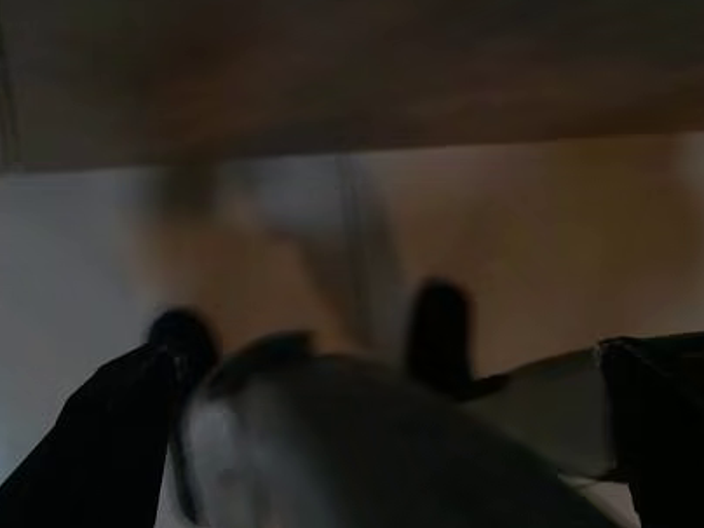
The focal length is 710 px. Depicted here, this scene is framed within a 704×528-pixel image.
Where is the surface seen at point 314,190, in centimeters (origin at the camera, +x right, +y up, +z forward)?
(-3.7, 7.2, 67.7)

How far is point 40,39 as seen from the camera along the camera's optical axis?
0.28 metres

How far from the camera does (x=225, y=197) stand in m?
0.63

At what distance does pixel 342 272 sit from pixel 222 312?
12.2 cm

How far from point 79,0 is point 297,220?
419 millimetres

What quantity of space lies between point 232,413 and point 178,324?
297 millimetres

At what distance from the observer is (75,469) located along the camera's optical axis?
7.8 centimetres

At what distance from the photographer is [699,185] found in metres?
0.90

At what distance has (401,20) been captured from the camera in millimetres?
318

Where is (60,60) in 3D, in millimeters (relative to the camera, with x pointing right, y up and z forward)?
(-132, 92, 313)

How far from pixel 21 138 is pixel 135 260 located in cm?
17.6

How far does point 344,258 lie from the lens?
2.218 ft

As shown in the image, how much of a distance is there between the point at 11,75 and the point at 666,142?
788 millimetres

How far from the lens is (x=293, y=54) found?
1.149 ft

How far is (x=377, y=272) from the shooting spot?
0.69 meters

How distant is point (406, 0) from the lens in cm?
29.3

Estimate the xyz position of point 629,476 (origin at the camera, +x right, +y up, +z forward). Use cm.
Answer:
(4.0, -3.0, 10.1)
